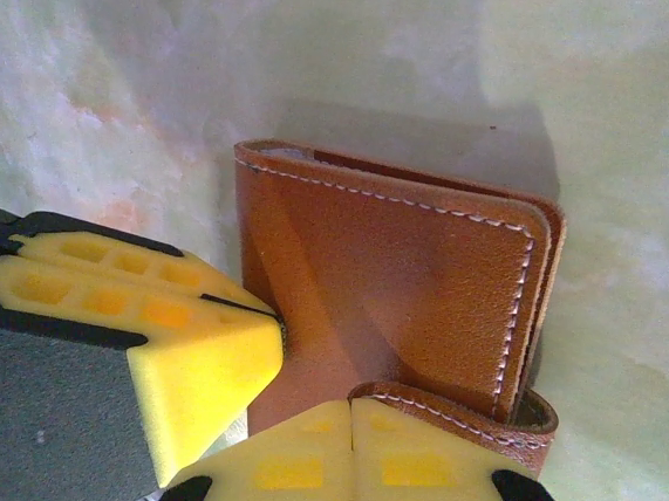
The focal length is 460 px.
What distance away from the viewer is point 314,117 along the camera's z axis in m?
0.109

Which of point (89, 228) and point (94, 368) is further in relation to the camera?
point (89, 228)

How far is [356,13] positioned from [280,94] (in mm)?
29

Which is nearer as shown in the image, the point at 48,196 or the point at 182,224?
the point at 182,224

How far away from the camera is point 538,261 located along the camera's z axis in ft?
0.231

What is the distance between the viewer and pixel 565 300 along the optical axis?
3.37 inches

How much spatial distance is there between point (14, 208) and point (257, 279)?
0.735 feet

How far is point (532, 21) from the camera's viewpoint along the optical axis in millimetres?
75

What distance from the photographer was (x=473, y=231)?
7.5 centimetres

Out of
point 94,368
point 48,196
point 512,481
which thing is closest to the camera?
point 512,481

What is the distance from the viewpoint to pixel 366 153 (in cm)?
10.4

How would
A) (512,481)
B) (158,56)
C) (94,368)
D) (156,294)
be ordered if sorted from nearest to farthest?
(512,481) → (94,368) → (156,294) → (158,56)

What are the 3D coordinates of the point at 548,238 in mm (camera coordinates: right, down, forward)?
(33, -2, 70)

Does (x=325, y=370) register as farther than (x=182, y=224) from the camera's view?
No

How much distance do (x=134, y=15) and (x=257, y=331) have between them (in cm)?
10.8

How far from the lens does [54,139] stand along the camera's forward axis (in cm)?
20.4

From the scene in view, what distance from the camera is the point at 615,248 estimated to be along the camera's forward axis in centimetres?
7.7

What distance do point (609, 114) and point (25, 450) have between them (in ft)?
0.396

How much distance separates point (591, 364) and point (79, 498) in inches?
4.17

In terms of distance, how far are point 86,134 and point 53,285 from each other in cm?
11.0

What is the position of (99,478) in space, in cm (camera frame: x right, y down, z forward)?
(-4.8, 4.6, 9.4)

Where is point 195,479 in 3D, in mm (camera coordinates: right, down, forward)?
(-19, 32, 64)

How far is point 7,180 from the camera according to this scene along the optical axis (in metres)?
0.258
